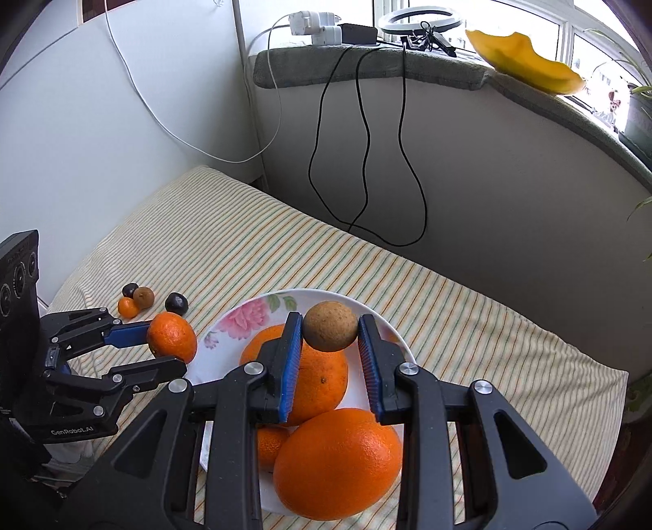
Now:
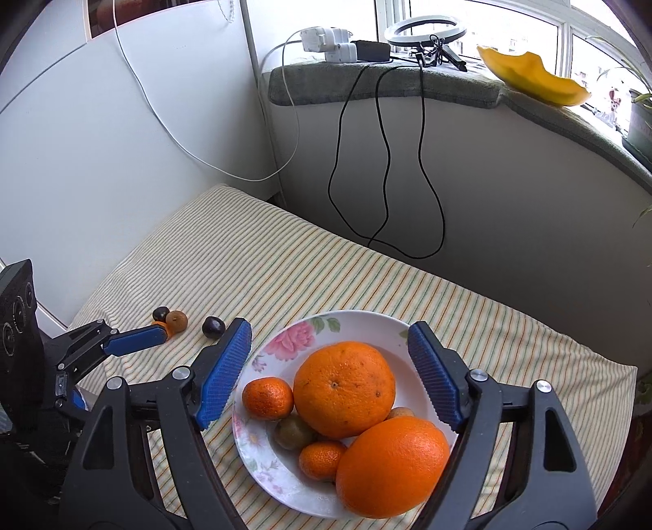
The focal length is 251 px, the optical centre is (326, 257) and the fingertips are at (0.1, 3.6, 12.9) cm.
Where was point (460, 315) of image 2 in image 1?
[433, 302]
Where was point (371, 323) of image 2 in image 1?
[329, 304]
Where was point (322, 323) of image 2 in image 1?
[278, 301]
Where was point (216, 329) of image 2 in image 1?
[178, 305]
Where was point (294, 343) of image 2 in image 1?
[248, 321]
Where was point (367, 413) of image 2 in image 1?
[310, 400]
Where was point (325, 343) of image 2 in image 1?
[278, 322]
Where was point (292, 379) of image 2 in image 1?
[239, 358]
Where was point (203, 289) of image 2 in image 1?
[172, 266]
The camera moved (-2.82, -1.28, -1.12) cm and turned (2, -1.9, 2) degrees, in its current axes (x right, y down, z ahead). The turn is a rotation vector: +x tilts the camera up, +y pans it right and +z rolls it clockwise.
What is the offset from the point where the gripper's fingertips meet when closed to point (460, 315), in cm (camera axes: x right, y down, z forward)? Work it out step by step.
Same point in image 1: (433, 302)
Lens distortion: too large to triangulate
Depth by eye: about 23.2 cm
Right of the camera: about 14.1 cm
Down from the camera: about 6.1 cm
From the fingertips = (right, down, depth) - fingertips = (14.1, 6.1, 23.2) - (0.1, 3.6, 12.9) = (14.0, 2.5, 10.3) cm
Between the fingers? no
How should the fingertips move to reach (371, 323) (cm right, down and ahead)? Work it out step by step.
Same point in image 1: (329, 304)
Lens distortion: small
With the camera's turn undone = (329, 304) rotated by (-2, 1.9, -2) degrees = (339, 313)
Shift in x = 339 - 371 = -32 px
Pixels from centre = 339 - 326 = 13 px
Depth = (focal length * move right - pixels from centre * move ahead) / shift = (251 * (-2.82) - 13 * (-1.12)) / (-32) = (-707.82 - (-14.56)) / (-32) = -693.26 / (-32) = 21.7 cm
Right of the camera: about 4.0 cm
Down from the camera: about 6.0 cm
From the fingertips = (right, down, depth) - fingertips = (4.0, 6.0, 21.7) - (0.1, 3.6, 12.9) = (3.9, 2.4, 8.8) cm
Between the fingers? no
